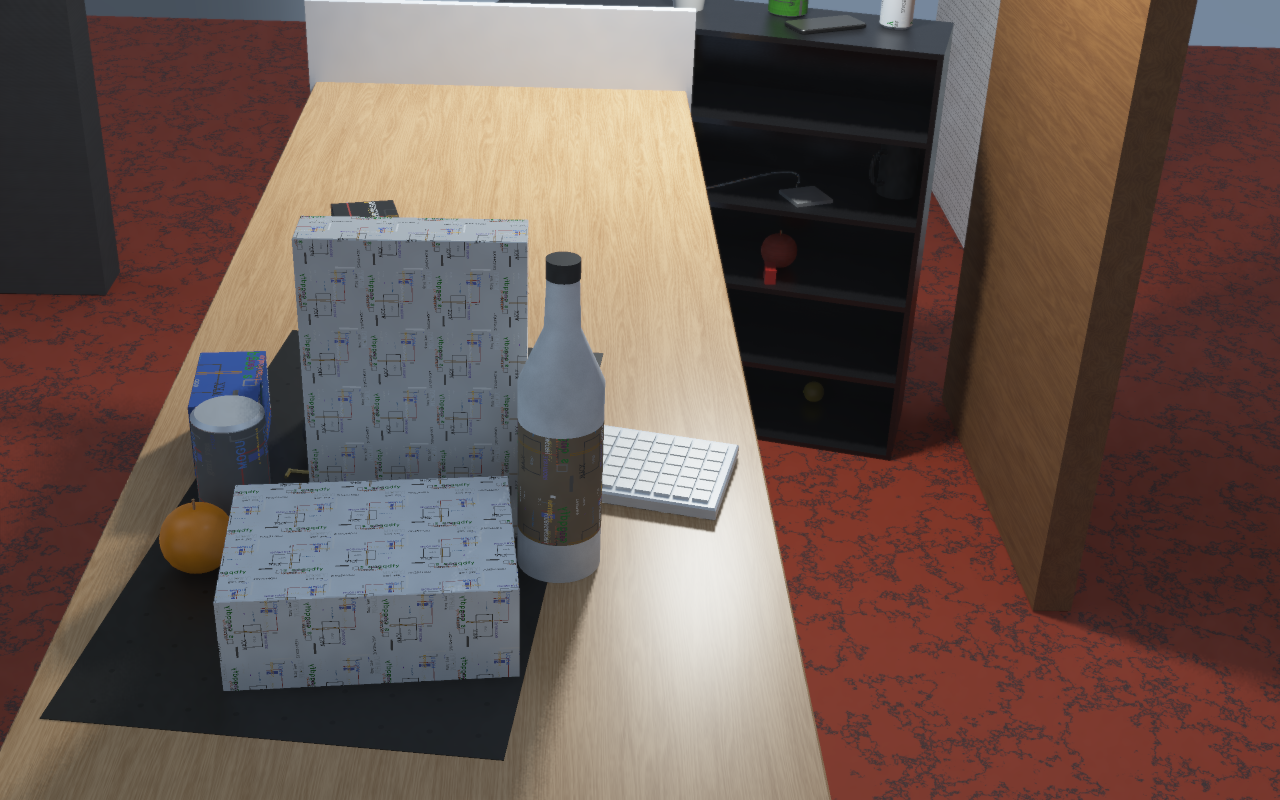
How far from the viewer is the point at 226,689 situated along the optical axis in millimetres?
1266

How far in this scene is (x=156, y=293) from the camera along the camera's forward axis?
12.105 feet

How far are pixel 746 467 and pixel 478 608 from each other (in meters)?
0.43

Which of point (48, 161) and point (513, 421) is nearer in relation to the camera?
point (513, 421)

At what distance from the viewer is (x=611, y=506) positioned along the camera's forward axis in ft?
5.03

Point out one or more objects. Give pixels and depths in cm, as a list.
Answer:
- can (229, 447): 140.3 cm
- box (368, 583): 125.3 cm

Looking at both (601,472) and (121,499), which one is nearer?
(601,472)

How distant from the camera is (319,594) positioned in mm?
1238

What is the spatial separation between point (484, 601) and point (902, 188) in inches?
76.77

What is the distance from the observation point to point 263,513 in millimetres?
1337

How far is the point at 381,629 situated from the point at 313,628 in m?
0.05

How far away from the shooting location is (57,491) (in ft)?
9.59

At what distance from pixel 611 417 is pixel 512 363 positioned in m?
0.32

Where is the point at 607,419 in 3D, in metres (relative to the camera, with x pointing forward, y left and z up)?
(1.685, 0.035, -0.021)

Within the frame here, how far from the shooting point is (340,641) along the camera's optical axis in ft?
4.12

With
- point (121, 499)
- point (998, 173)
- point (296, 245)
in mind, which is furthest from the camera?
point (998, 173)

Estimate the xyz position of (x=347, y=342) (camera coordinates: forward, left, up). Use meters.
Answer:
(1.371, 0.255, 0.050)

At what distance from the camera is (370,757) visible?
3.958 ft
